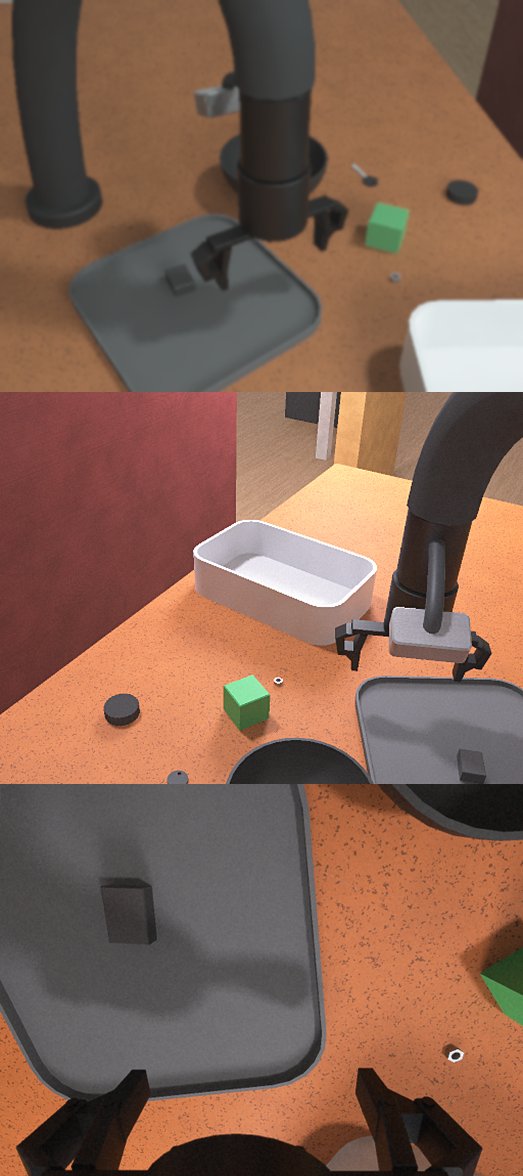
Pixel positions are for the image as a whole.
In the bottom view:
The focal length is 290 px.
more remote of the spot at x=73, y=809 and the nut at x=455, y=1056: nut at x=455, y=1056
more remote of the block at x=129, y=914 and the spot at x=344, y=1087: spot at x=344, y=1087
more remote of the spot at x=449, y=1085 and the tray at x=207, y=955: spot at x=449, y=1085
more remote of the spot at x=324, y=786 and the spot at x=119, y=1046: spot at x=119, y=1046
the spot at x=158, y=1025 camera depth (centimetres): 20.1
